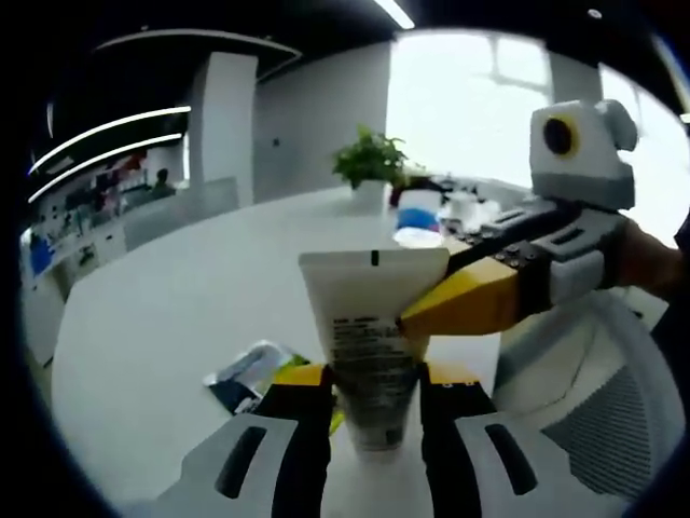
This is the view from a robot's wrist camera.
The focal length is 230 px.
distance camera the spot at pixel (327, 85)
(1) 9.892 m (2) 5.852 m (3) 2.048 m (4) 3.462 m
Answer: 3
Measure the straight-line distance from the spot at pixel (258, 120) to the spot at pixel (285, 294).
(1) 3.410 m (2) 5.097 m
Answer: 1
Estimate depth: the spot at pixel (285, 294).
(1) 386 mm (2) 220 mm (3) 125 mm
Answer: 1
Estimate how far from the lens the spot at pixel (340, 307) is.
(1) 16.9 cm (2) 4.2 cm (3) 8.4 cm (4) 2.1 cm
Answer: 3
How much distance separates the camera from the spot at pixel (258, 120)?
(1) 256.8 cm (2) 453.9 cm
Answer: 1
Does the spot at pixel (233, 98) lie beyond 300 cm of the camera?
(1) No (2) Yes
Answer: 1
